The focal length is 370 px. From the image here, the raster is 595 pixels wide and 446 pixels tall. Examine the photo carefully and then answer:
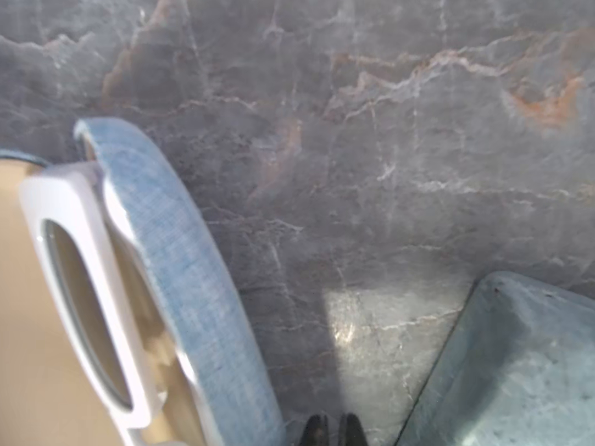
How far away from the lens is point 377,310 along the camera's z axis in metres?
0.124

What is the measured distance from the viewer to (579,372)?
0.084 m

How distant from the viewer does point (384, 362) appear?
0.130m

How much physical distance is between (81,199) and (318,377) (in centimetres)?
9.7

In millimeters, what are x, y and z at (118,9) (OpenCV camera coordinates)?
(-48, -54, 106)

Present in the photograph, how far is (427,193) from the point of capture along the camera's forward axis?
109mm

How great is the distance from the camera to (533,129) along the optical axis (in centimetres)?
10.0

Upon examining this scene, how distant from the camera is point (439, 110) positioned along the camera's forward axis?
10.2 cm

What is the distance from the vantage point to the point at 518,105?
0.323ft

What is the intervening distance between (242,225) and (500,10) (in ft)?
0.301

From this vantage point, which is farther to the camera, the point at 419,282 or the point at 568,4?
the point at 419,282

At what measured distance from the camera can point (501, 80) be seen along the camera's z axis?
0.097 m

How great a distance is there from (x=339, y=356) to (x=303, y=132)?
75mm

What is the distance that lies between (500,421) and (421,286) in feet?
0.137

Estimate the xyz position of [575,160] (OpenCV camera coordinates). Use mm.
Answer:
(81, -17, 100)

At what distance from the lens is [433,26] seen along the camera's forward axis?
9.6 cm

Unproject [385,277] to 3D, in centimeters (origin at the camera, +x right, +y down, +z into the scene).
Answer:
(3.0, 1.7, 12.0)

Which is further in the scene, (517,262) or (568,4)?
(517,262)

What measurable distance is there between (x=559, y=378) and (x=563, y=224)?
0.045m

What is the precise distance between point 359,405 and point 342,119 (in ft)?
0.321
